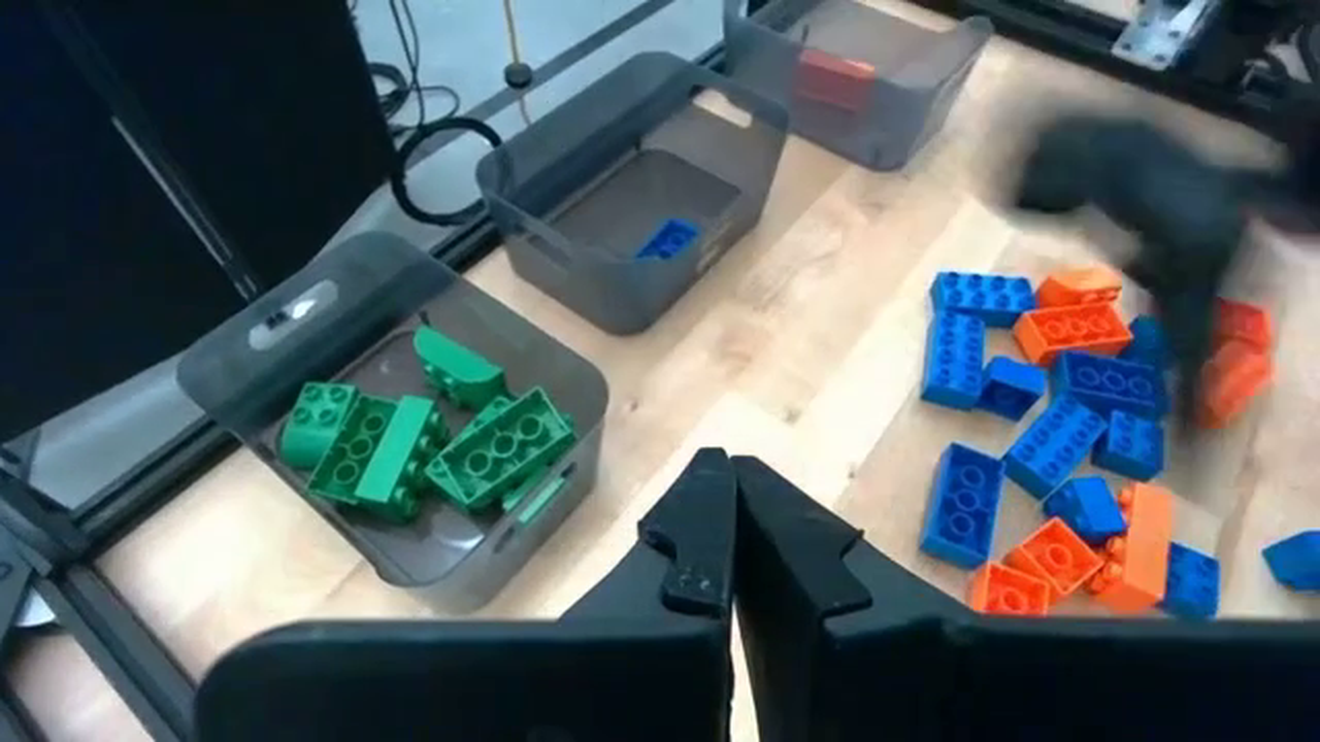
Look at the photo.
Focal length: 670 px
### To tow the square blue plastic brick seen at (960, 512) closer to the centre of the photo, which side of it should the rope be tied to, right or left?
left

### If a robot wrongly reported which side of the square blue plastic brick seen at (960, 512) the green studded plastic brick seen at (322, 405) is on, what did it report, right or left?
right

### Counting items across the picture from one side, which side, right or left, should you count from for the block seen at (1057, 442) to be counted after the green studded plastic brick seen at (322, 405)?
left

